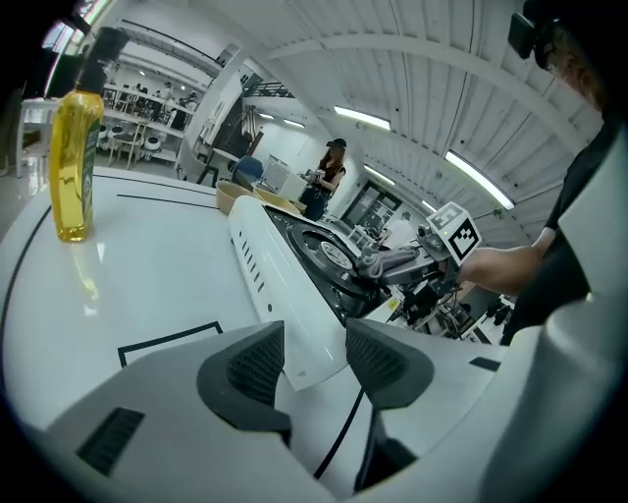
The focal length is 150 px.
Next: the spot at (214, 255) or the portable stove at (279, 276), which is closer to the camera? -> The portable stove at (279, 276)
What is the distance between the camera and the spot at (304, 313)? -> 10.8 cm
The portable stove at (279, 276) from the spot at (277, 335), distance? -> 5.0 cm
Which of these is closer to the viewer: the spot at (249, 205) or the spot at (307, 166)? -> The spot at (249, 205)
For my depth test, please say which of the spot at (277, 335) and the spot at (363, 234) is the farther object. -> The spot at (363, 234)
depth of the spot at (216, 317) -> 13.9 cm
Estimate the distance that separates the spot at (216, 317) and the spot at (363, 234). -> 344.7 cm
